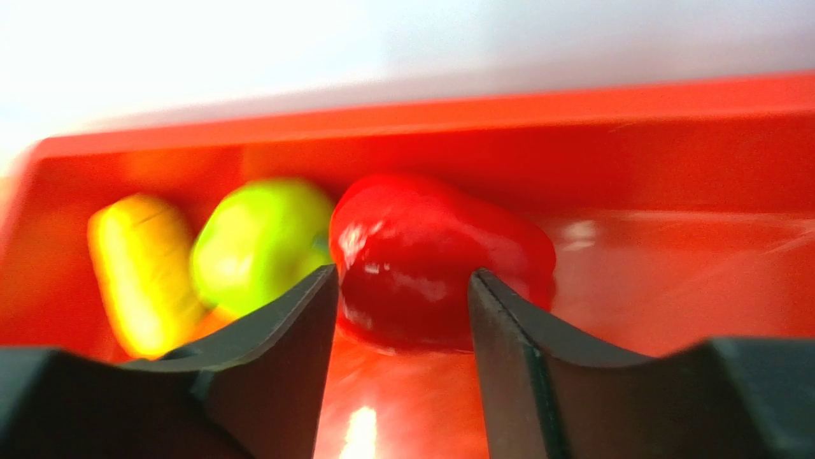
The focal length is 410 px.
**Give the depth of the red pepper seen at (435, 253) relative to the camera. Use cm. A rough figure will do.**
14cm

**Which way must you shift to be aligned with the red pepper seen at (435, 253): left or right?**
Right

